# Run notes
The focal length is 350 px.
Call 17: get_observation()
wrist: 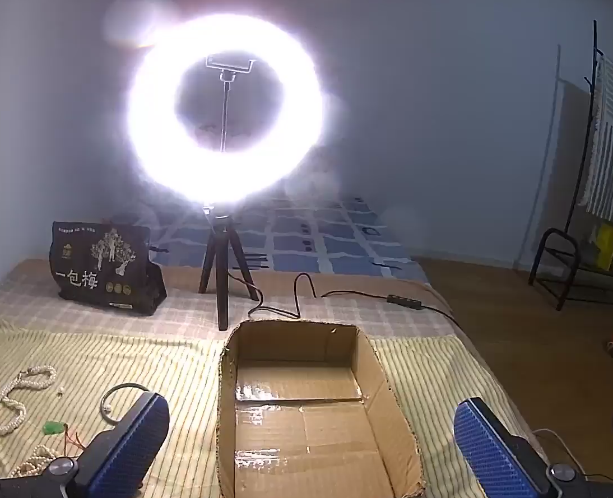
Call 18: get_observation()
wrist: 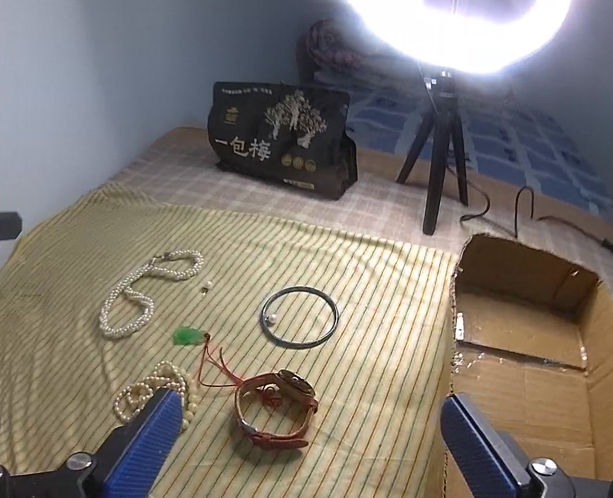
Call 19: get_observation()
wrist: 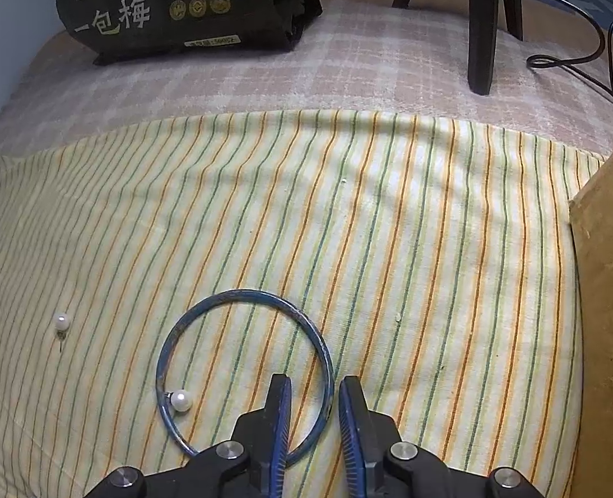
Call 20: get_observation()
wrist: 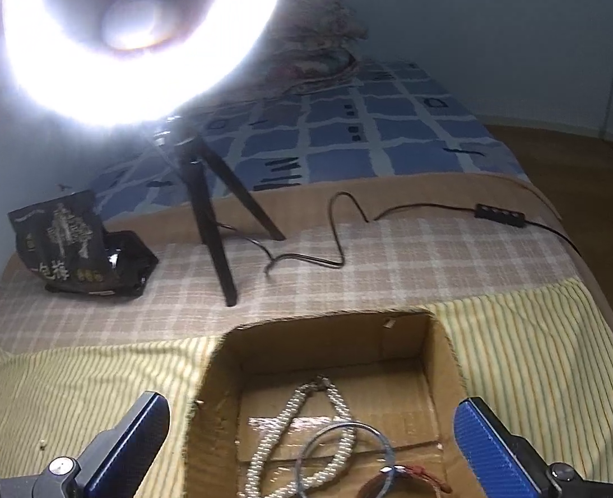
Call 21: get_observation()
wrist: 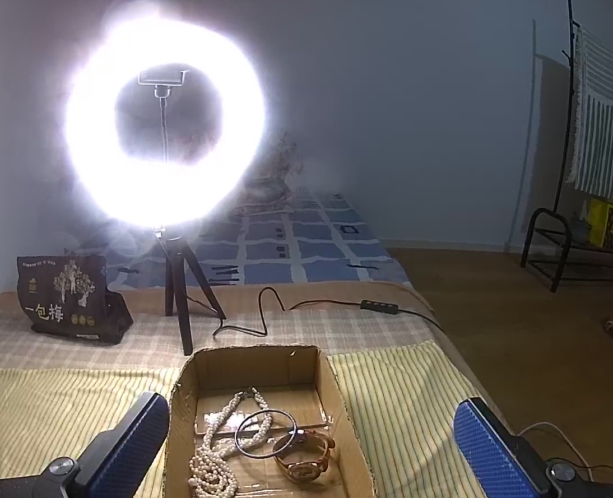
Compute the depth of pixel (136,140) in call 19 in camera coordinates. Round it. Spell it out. nineteen centimetres
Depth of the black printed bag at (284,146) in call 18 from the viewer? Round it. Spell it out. forty-seven centimetres
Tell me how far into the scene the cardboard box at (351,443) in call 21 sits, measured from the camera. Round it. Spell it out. twenty-nine centimetres
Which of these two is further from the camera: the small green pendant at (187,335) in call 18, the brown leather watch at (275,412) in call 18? the small green pendant
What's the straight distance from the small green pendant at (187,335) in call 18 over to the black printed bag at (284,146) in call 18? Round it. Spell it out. twenty-nine centimetres
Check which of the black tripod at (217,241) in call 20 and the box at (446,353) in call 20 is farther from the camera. the black tripod
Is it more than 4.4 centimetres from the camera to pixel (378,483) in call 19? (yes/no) yes
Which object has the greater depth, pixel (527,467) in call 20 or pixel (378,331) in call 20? pixel (378,331) in call 20
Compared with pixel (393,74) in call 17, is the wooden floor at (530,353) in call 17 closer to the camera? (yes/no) yes
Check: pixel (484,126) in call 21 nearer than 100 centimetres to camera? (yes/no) no
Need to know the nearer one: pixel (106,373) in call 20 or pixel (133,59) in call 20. pixel (133,59) in call 20
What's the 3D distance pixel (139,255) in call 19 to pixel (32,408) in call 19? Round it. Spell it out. eleven centimetres
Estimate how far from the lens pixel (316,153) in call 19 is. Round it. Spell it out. sixteen centimetres
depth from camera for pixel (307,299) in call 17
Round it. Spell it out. sixty-five centimetres
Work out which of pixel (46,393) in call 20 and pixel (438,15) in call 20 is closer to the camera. pixel (46,393) in call 20
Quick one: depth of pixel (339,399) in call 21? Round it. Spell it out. thirty-four centimetres
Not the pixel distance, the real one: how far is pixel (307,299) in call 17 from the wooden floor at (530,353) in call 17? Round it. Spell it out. one hundred six centimetres
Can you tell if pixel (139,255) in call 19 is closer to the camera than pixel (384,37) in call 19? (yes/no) yes
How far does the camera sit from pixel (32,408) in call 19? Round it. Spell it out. twelve centimetres
